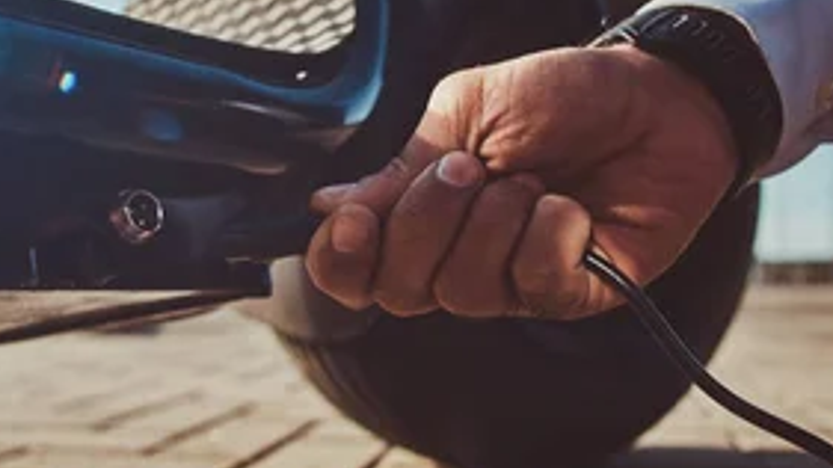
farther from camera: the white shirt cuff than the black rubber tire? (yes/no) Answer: No
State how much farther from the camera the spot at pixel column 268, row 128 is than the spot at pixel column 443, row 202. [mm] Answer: Approx. 92 mm
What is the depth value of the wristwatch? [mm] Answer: Approx. 507 mm
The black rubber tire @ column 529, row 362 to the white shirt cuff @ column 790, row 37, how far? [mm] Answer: Approx. 300 mm
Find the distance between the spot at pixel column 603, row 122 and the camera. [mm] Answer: Approx. 490 mm
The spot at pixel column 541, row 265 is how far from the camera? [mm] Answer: Approx. 467 mm
